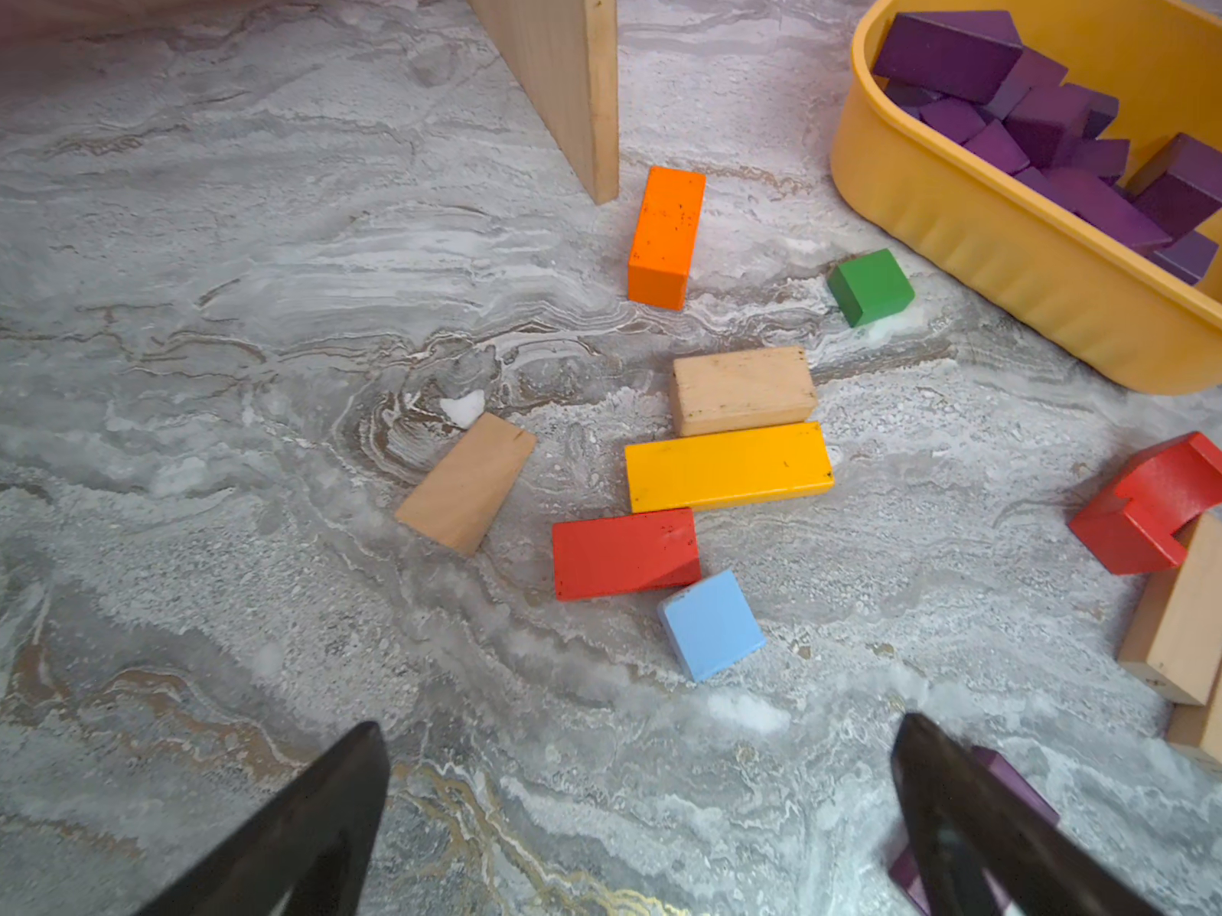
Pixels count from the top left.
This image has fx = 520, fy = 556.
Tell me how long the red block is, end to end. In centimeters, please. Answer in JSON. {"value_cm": 5.9}
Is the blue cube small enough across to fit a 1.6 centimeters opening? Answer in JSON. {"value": false}
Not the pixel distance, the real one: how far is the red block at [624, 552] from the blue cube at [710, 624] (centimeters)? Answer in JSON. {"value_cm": 4.5}
